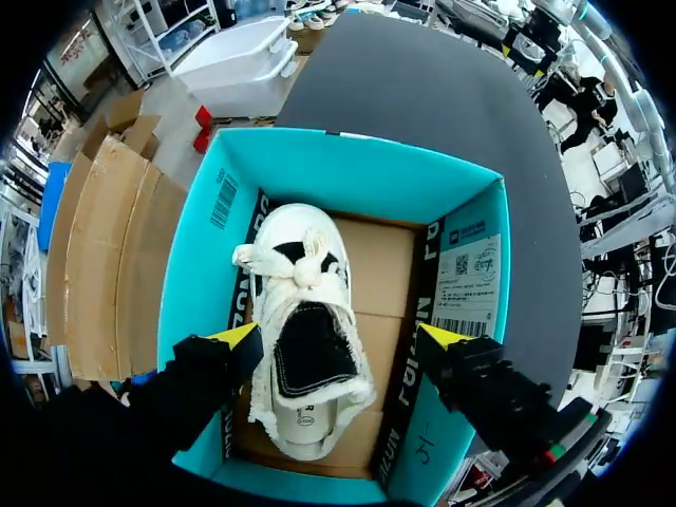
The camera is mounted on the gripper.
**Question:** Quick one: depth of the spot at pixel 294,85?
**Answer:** 33.1 centimeters

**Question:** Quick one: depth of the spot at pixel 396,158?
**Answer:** 14.6 centimeters

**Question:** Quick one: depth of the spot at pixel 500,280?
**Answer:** 12.5 centimeters

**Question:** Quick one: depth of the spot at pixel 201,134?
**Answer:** 106.2 centimeters

